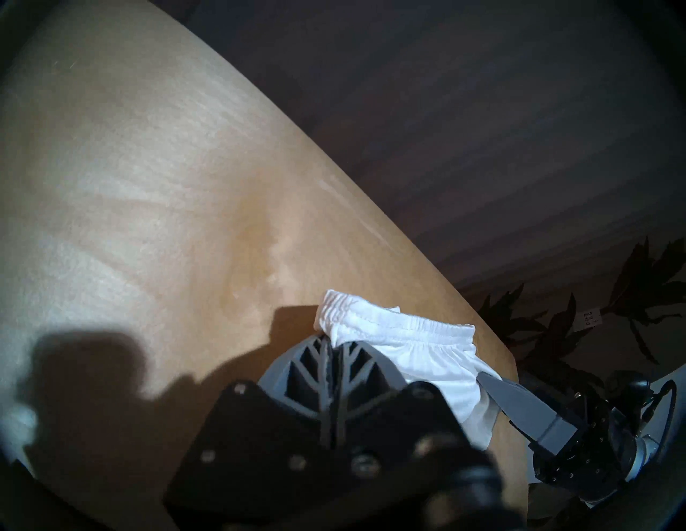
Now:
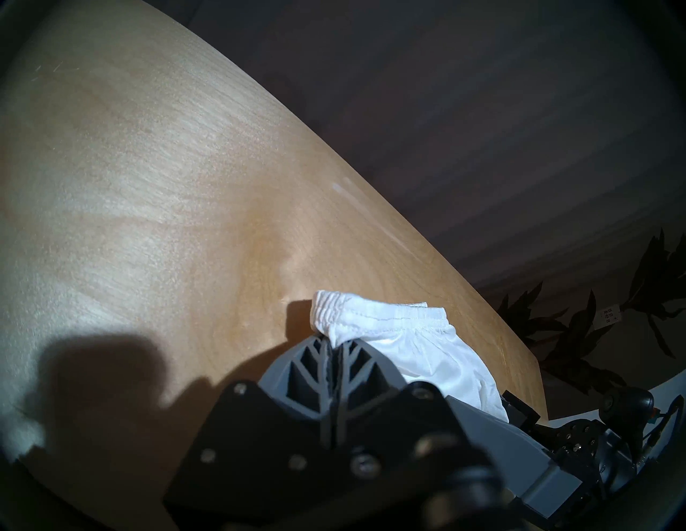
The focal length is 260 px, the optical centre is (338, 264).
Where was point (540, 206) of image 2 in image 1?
[524, 210]
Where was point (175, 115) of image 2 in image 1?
[180, 114]
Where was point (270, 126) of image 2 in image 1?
[263, 125]
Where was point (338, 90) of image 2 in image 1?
[332, 89]
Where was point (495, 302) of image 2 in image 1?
[476, 302]
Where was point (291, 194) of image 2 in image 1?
[280, 188]
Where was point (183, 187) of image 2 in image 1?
[186, 178]
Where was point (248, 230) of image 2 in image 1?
[241, 218]
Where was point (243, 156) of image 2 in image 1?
[238, 152]
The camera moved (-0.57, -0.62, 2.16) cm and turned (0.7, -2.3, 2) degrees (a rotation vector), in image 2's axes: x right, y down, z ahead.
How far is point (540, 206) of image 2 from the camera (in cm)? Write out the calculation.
Same point in image 1: (524, 210)
Lens distortion: too large to triangulate
Depth by eye ≈ 82.9 cm
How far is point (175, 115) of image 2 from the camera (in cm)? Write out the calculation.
Same point in image 1: (180, 114)
Lens distortion: too large to triangulate
Depth by eye ≈ 12.5 cm
